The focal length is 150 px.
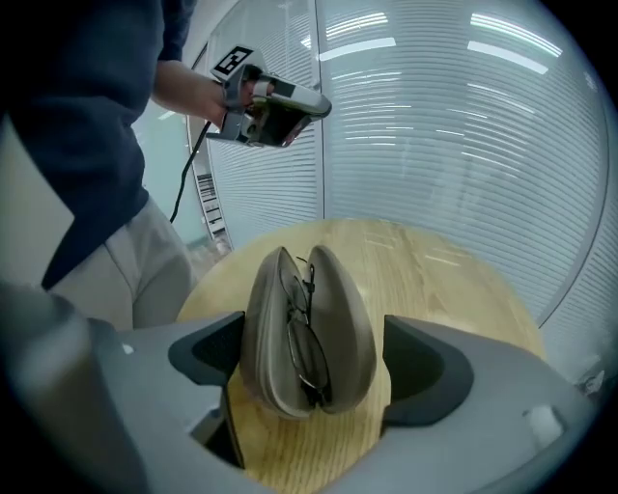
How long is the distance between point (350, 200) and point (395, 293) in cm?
39.6

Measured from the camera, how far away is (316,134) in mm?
464

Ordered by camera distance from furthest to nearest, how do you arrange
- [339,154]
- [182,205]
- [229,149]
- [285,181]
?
[182,205]
[229,149]
[285,181]
[339,154]

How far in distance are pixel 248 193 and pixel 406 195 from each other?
0.844 m

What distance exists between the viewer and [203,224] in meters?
1.834

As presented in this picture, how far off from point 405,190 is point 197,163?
8.522 ft

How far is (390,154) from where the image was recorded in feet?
1.207

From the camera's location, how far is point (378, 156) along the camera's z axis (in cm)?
39.2

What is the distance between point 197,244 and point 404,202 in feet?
7.999

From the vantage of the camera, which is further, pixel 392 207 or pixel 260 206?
pixel 260 206

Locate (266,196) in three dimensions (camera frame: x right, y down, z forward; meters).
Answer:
(-0.240, -0.266, 0.760)

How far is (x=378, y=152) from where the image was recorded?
0.387m

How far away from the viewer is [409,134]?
309 millimetres

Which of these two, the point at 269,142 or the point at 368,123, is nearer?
the point at 269,142

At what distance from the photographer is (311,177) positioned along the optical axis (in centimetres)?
55.3

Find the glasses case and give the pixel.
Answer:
(265, 338)

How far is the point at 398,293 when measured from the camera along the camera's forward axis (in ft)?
0.622

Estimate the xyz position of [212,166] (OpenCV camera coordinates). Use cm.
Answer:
(-84.7, -68.0, 103.5)
